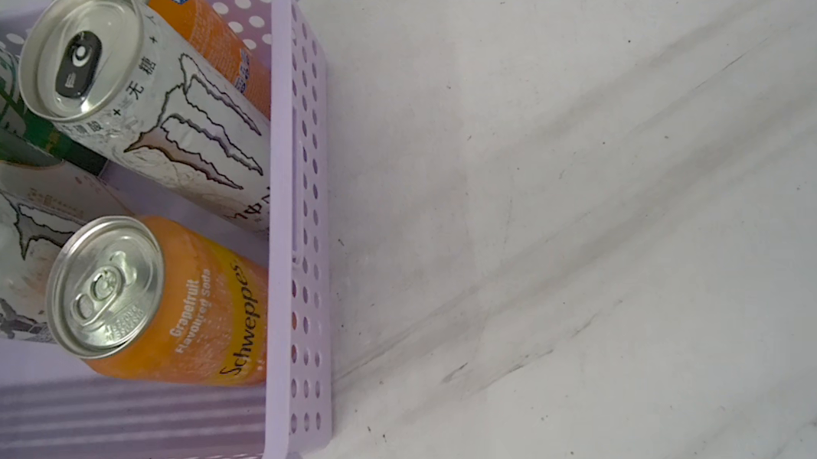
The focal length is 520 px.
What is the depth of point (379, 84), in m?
0.330
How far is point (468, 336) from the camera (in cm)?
28.0
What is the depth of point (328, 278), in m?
0.298
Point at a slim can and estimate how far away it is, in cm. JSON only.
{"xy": [116, 78], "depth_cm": 18.6}
